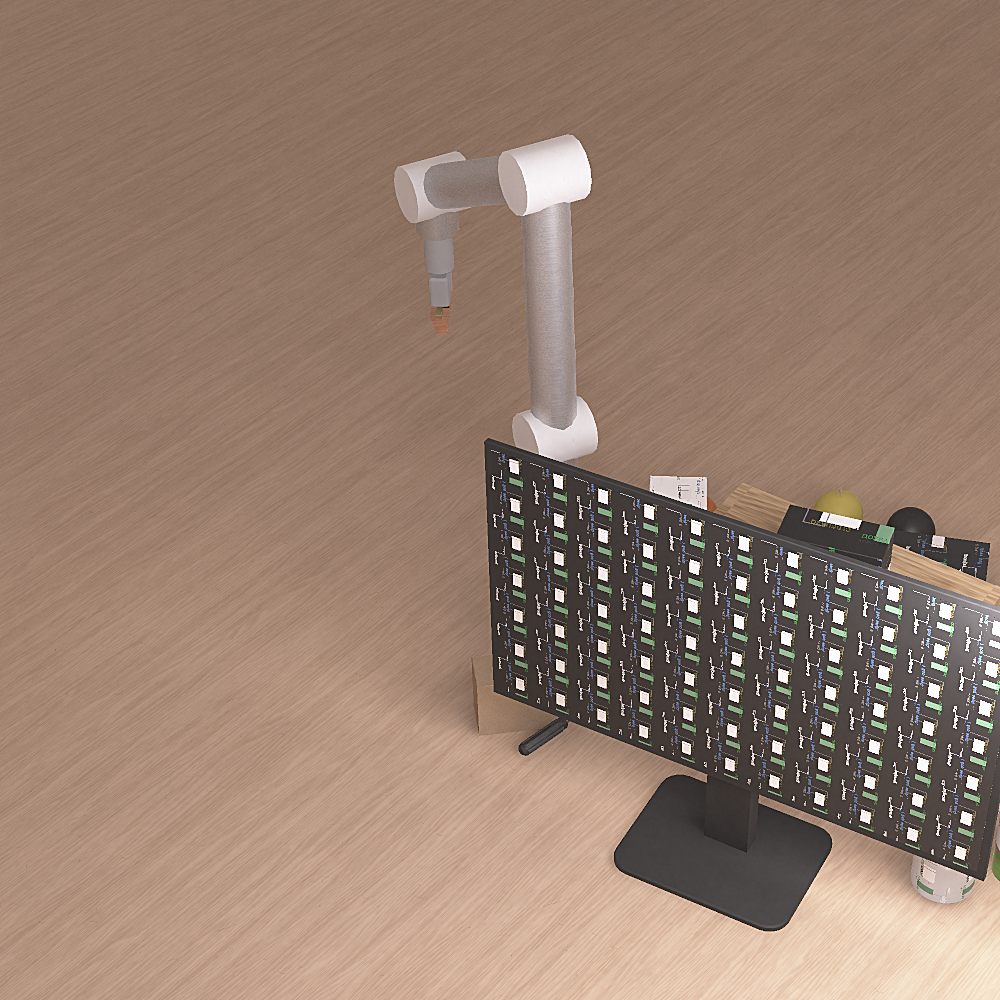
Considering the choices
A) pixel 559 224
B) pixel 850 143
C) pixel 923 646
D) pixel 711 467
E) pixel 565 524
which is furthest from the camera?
pixel 850 143

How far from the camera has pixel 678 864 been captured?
2412 mm

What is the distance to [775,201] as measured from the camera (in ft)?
11.712

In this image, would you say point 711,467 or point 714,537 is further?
point 711,467

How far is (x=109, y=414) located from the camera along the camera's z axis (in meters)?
3.141

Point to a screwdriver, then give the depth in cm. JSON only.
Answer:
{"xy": [542, 736], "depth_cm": 257.0}

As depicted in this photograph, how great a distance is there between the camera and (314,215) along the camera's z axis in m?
3.573

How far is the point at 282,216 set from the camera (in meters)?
3.573

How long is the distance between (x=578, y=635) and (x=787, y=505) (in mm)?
419

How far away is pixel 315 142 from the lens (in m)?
3.770

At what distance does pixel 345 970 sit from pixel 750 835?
492mm

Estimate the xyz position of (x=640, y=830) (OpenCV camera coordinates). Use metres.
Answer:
(0.166, 0.390, 2.454)

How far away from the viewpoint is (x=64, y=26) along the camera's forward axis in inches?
163.79

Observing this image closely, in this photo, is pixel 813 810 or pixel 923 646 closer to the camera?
pixel 923 646

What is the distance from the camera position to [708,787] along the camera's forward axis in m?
2.392

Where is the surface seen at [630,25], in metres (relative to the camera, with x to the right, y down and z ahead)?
(0.257, -0.935, 4.100)

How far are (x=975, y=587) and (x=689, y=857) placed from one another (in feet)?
1.554

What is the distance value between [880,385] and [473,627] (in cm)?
80.5
